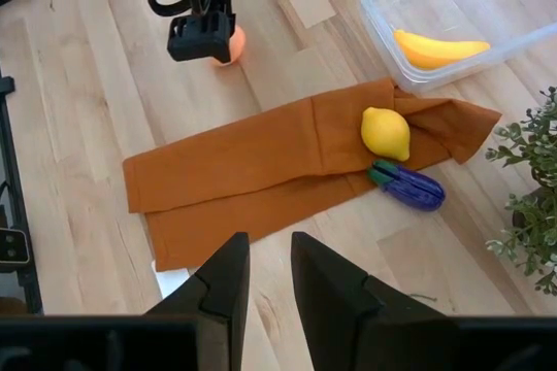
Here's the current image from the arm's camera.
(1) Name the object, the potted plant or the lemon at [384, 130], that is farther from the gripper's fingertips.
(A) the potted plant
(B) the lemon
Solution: B
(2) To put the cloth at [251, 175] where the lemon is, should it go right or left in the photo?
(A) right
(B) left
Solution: A
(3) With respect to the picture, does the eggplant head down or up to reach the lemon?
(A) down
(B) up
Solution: B
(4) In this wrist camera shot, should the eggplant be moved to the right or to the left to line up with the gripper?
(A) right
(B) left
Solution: B
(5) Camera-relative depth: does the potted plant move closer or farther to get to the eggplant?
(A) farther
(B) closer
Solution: A
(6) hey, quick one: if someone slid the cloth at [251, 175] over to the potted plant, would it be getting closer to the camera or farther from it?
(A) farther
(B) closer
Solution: B
